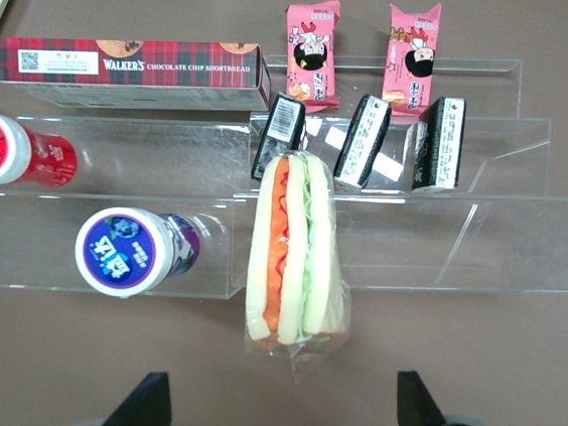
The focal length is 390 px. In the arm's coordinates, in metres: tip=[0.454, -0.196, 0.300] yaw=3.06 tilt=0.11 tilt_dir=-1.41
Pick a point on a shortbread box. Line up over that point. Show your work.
Shortbread box: pixel (136, 71)
Spot straight below the gripper: (296, 339)
Offset right in the picture ~ -0.151 m
Offset up in the picture ~ 0.206 m
Picture right, in the arm's axes = (cos(yaw), sin(yaw)) = (cos(3.06), sin(3.06)) = (-0.997, 0.082)
Picture up, in the arm's axes = (-sin(yaw), cos(yaw)) = (-0.082, -0.997)
Move = offset right * picture right + offset up * picture up = -0.151 * (-0.997, 0.082) + 0.206 * (-0.082, -0.997) = (0.134, -0.218) m
New position = tip + move = (0.454, -0.196) + (0.134, -0.218) = (0.588, -0.414) m
Distance to move = sqrt(0.134**2 + (-0.218)**2) = 0.256 m
Lined up already (within 0.02 m)? 0.256 >= 0.02, so no
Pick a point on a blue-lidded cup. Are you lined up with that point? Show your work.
Blue-lidded cup: pixel (126, 250)
Spot straight below the gripper: (296, 339)
Offset right in the picture ~ -0.101 m
Offset up in the picture ~ 0.049 m
Picture right, in the arm's axes = (cos(yaw), sin(yaw)) = (cos(3.06), sin(3.06)) = (-0.997, 0.082)
Picture up, in the arm's axes = (-sin(yaw), cos(yaw)) = (-0.082, -0.997)
Move = offset right * picture right + offset up * picture up = -0.101 * (-0.997, 0.082) + 0.049 * (-0.082, -0.997) = (0.097, -0.057) m
New position = tip + move = (0.454, -0.196) + (0.097, -0.057) = (0.551, -0.253) m
Distance to move = sqrt(0.097**2 + (-0.057)**2) = 0.113 m
Lined up (within 0.02 m)? 0.113 >= 0.02, so no
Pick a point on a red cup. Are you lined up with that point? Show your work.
Red cup: pixel (20, 151)
Spot straight below the gripper: (296, 339)
Offset right in the picture ~ -0.218 m
Offset up in the picture ~ 0.125 m
Picture right, in the arm's axes = (cos(yaw), sin(yaw)) = (cos(3.06), sin(3.06)) = (-0.997, 0.082)
Picture up, in the arm's axes = (-sin(yaw), cos(yaw)) = (-0.082, -0.997)
Move = offset right * picture right + offset up * picture up = -0.218 * (-0.997, 0.082) + 0.125 * (-0.082, -0.997) = (0.207, -0.143) m
New position = tip + move = (0.454, -0.196) + (0.207, -0.143) = (0.661, -0.339) m
Distance to move = sqrt(0.207**2 + (-0.143)**2) = 0.252 m
Lined up (within 0.02 m)? 0.252 >= 0.02, so no
